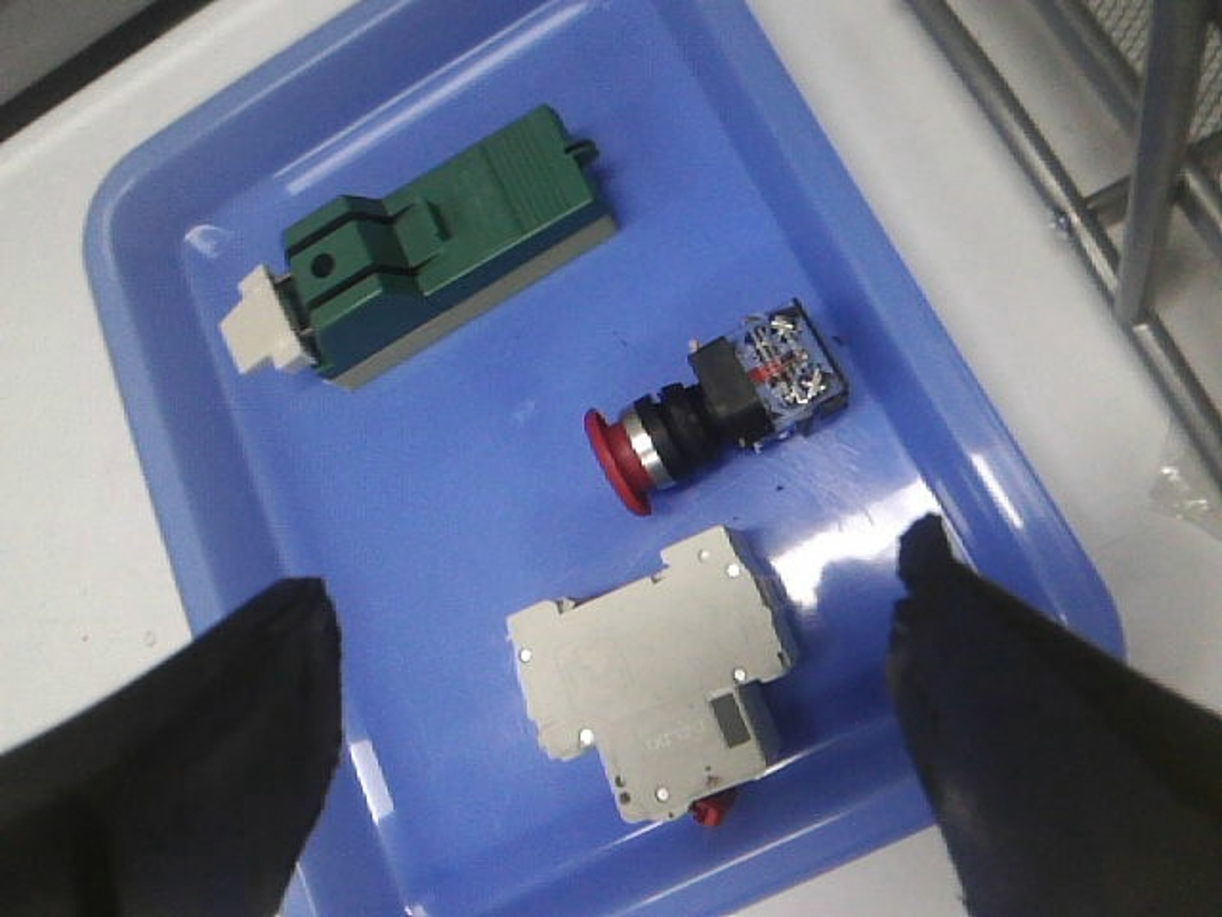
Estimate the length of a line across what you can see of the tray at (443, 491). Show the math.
Physical size ≈ 26.3 cm
Opposite edges: (179, 579), (938, 326)
Size in the image = √((938 - 179)² + (579 - 326)²) = 800 px
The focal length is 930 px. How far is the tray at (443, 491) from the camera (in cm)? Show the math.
Distance = focal length × physical size / size in the image = 930 × 26.3 / 800 = 30.6 cm
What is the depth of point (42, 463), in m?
0.396
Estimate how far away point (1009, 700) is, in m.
0.089
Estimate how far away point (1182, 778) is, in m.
0.068
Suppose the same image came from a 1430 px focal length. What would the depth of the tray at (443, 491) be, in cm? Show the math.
Distance = focal length × physical size / size in the image = 1430 × 26.3 / 800 = 47.0 cm
